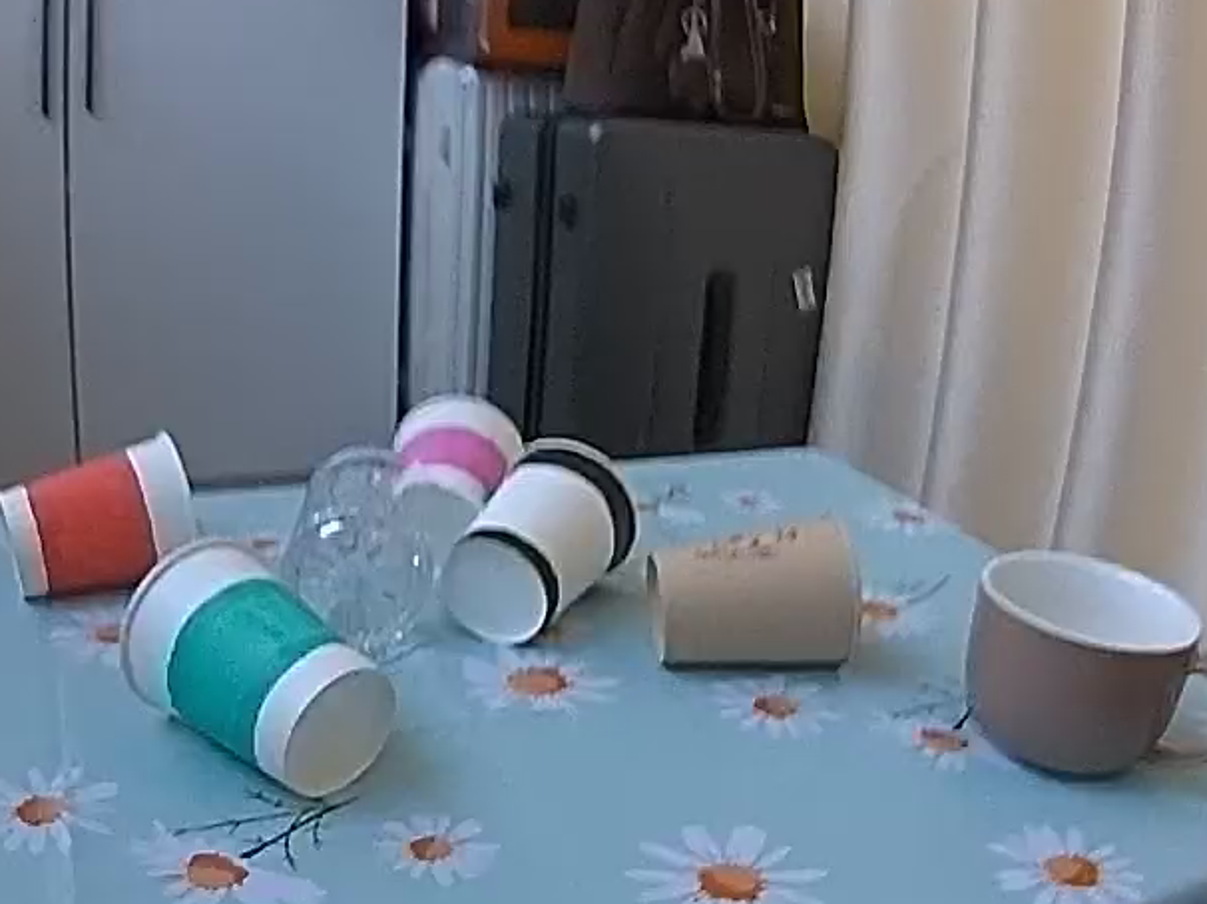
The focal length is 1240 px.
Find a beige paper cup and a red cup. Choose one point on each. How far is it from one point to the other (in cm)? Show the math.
Beige paper cup: at (747, 598), depth ≈ 53.7 cm
Red cup: at (84, 526), depth ≈ 58.3 cm
Offset across the image ≈ 31.4 cm
Depth offset = 58.3 − 53.7 = 4.6 cm
Straight-line distance = √(offset across the image² + depth offset²) = √(31.4² + 4.6²) = 31.7 cm
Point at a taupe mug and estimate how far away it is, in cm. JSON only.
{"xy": [1080, 652], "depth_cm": 44.2}
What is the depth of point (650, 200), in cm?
140.7
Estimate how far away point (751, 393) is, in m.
1.552
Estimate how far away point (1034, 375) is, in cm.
125.3
